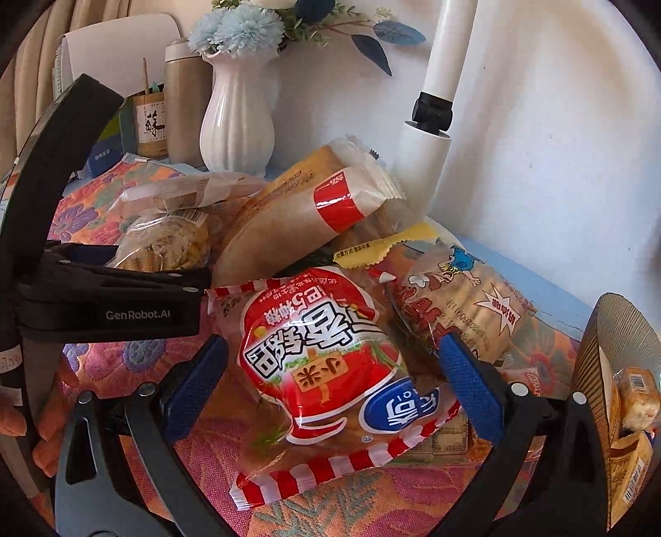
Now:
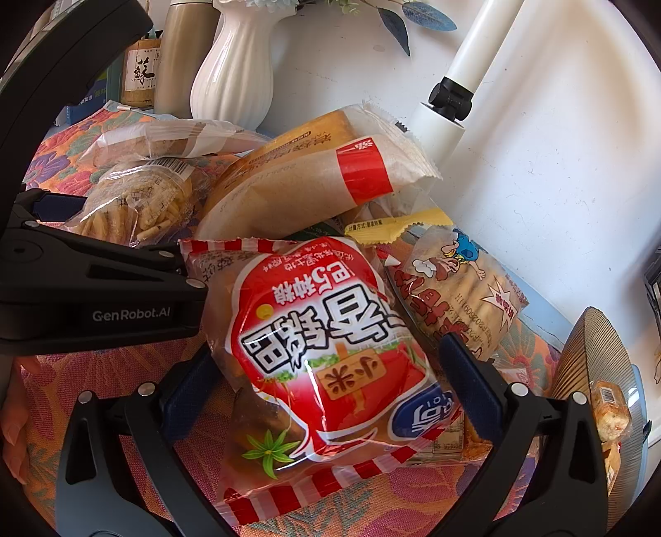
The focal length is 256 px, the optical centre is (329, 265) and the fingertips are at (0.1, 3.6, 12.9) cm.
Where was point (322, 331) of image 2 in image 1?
[299, 341]
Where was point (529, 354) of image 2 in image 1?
[547, 351]
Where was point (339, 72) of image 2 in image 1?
[332, 103]
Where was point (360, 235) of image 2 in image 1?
[347, 260]
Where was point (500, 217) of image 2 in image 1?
[508, 216]
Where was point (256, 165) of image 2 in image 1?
[258, 207]
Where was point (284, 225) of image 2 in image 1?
[284, 256]
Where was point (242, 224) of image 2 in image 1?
[248, 259]
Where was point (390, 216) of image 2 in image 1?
[377, 238]
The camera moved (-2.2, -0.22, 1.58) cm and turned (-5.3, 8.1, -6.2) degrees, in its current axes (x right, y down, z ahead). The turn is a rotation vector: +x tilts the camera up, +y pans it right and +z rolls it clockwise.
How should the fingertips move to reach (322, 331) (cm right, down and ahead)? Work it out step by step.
Match in image 1: (299, 341)
Lens distortion: small
With the camera's turn undone = (299, 341) rotated by (5.3, -8.1, 6.2) degrees = (256, 312)
Disparity in x = 256 - 322 = -66 px
Pixels from centre = 256 - 329 = -73 px
Depth = (focal length · move right - pixels from centre · move ahead) / disparity = (256 · (-2.2) - (-73) · 1.58) / (-66) = (-563.2 - (-115.34)) / (-66) = -447.86 / (-66) = 6.8 cm
Right of the camera = (x - centre x) · depth / focal length = (322 - 329) · 6.8 / 256 = -0.2 cm
Down from the camera = (y - centre y) · depth / focal length = (331 - 265) · 6.8 / 256 = 1.8 cm
From the fingertips = (right, down, depth) - fingertips = (-0.2, 1.8, 6.8) - (0.1, 3.6, 12.9) = (-0.3, -1.8, -6.1) cm
Would closing now pinch that exact spot? no
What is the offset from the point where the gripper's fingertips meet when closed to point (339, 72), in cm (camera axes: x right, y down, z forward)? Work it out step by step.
Match in image 1: (332, 103)
Lens distortion: large, but it mostly cancels out here
With the camera's turn undone = (332, 103) rotated by (5.3, -8.1, 6.2) degrees = (315, 66)
Disparity in x = 315 - 339 = -24 px
Pixels from centre = 315 - 329 = -14 px
Depth = (focal length · move right - pixels from centre · move ahead) / disparity = (256 · (-2.2) - (-14) · 1.58) / (-24) = (-563.2 - (-22.12)) / (-24) = -541.08 / (-24) = 22.5 cm
Right of the camera ≈ 1.1 cm
Down from the camera ≈ -21.4 cm
From the fingertips = (right, down, depth) - fingertips = (1.1, -21.4, 22.5) - (0.1, 3.6, 12.9) = (1.0, -25.0, 9.6) cm
Would closing now pinch that exact spot? no
